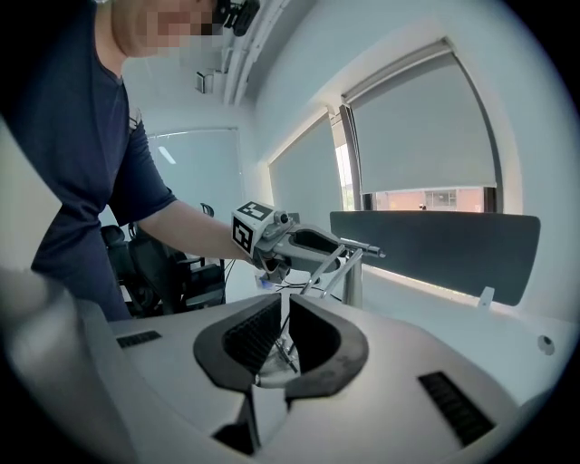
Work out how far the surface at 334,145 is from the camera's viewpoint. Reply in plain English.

Roughly 33.9 inches.

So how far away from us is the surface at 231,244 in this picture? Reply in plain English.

Close to 10.9 inches.

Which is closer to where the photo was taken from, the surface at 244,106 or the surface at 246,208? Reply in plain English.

Pretty sure it's the surface at 246,208.

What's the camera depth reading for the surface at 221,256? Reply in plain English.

11.3 inches or so.

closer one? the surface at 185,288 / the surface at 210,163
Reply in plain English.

It looks like the surface at 185,288 is nearer.

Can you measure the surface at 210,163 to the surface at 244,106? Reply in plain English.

I'd say 43.2 inches.

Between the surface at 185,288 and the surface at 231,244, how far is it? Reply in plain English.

About 52.0 inches apart.

